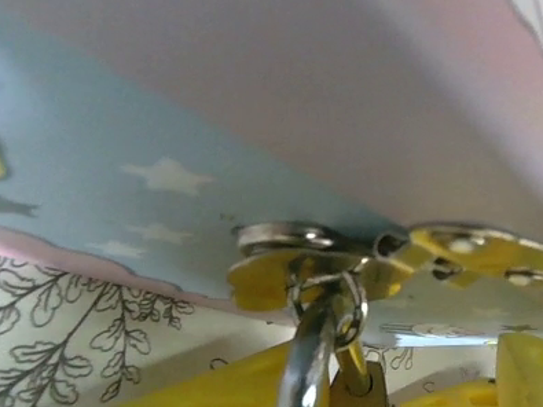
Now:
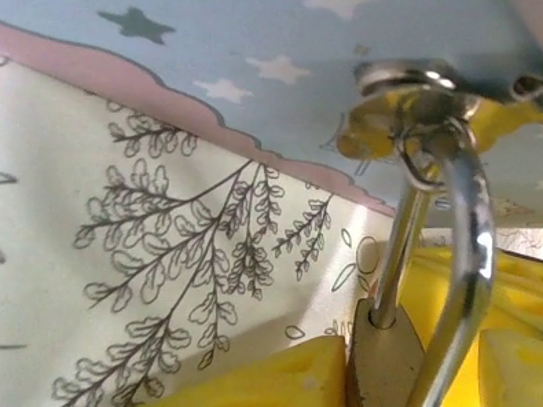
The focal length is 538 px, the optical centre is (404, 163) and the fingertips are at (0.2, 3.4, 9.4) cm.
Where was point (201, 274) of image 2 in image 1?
[105, 298]
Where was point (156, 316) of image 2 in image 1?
[48, 341]
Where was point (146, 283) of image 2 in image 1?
[38, 306]
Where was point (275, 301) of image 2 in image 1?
[200, 329]
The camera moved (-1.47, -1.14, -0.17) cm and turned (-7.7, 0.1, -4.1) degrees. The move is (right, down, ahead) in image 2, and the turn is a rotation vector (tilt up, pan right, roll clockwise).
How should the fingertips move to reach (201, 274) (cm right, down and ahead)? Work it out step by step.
In image 1: (105, 298)
Lens distortion: small
Corrected for the turn = (105, 298) rotated by (7.7, -0.1, 4.1) degrees = (104, 202)
Disparity in x = 104 - 201 = -97 px
Pixels from centre = 104 - 404 = -300 px
Depth = (focal length * move right - pixels from centre * move ahead) / disparity = (538 * (-1.47) - (-300) * (-0.17)) / (-97) = (-790.86 - 51) / (-97) = -841.86 / (-97) = 8.7 cm
Right of the camera = (x - centre x) * depth / focal length = (201 - 404) * 8.7 / 538 = -3.3 cm
Down from the camera = (y - centre y) * depth / focal length = (274 - 163) * 8.7 / 538 = 1.8 cm
From the fingertips = (right, down, depth) - fingertips = (-3.3, 1.8, 8.7) - (0.2, 3.4, 9.4) = (-3.5, -1.6, -0.7) cm
Between the fingers? no
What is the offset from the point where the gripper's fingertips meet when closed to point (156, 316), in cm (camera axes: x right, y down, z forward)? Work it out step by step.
In image 1: (48, 341)
Lens distortion: small
Corrected for the turn = (48, 341) rotated by (7.7, -0.1, 4.1) degrees = (49, 239)
Disparity in x = 49 - 156 = -107 px
Pixels from centre = 49 - 404 = -355 px
Depth = (focal length * move right - pixels from centre * move ahead) / disparity = (538 * (-1.47) - (-355) * (-0.17)) / (-107) = (-790.86 - 60.35) / (-107) = -851.21 / (-107) = 8.0 cm
Right of the camera = (x - centre x) * depth / focal length = (156 - 404) * 8.0 / 538 = -3.7 cm
Down from the camera = (y - centre y) * depth / focal length = (316 - 163) * 8.0 / 538 = 2.3 cm
From the fingertips = (right, down, depth) - fingertips = (-3.7, 2.3, 8.0) - (0.2, 3.4, 9.4) = (-3.9, -1.1, -1.4) cm
Between the fingers? maybe
